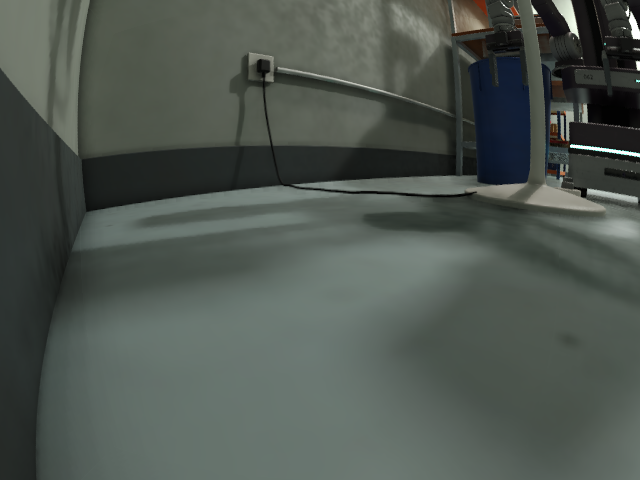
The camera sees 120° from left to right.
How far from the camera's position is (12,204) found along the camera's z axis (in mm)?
81

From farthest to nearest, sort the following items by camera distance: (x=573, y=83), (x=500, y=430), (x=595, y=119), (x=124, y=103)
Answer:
1. (x=595, y=119)
2. (x=573, y=83)
3. (x=124, y=103)
4. (x=500, y=430)

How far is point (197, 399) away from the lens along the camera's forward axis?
82 millimetres

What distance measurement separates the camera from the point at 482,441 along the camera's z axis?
0.201ft

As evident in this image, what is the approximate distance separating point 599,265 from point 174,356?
0.968ft

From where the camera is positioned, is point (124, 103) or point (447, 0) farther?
point (447, 0)

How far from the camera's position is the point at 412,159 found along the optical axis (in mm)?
1309

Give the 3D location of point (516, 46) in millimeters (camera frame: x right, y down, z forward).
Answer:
(524, -516, 579)

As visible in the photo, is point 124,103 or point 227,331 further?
point 124,103

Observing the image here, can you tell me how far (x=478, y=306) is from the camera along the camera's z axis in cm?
13.7

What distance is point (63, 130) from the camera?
0.284 m

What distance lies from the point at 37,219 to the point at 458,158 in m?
1.771

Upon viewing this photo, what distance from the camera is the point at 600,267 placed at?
6.72 inches

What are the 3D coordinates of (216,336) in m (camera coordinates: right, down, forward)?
(-0.044, 0.041, 0.119)

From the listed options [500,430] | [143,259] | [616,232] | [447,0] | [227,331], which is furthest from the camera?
[447,0]

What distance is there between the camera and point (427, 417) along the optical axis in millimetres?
74

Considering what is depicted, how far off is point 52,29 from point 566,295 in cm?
43.5

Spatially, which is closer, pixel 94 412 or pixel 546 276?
pixel 94 412

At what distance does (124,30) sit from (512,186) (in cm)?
94.2

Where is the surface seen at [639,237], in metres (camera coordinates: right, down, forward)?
(0.437, -0.003, 0.252)

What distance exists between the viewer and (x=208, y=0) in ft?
1.997

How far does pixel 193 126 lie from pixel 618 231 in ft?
2.907

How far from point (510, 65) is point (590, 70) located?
0.984 ft
